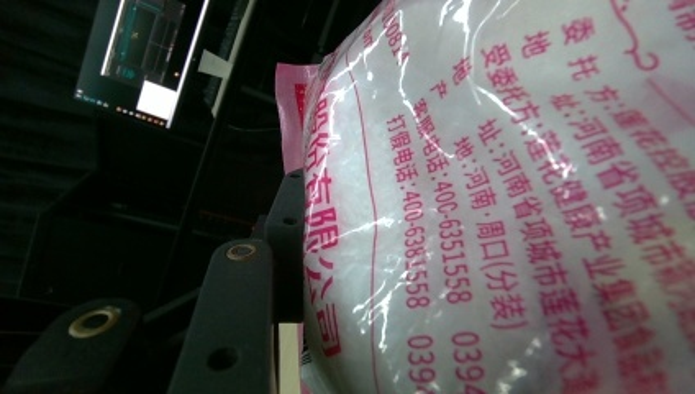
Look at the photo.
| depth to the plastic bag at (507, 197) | 6.7 centimeters. |
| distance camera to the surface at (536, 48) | 7.0 centimeters. |
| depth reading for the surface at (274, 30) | 124.9 centimeters. |
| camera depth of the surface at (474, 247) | 6.6 centimeters. |
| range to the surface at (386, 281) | 6.9 centimeters. |
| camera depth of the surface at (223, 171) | 133.3 centimeters. |
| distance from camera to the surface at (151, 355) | 6.2 centimeters. |
